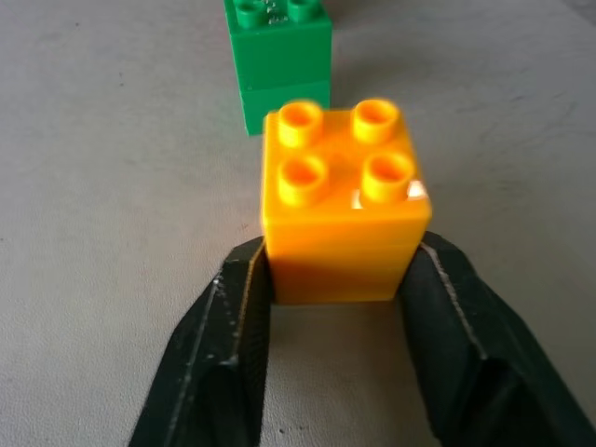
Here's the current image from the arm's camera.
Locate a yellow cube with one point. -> x=339, y=214
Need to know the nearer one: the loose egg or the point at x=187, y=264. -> No loose egg visible.
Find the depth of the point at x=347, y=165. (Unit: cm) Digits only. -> 7.7
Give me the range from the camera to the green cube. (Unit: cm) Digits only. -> 11.8
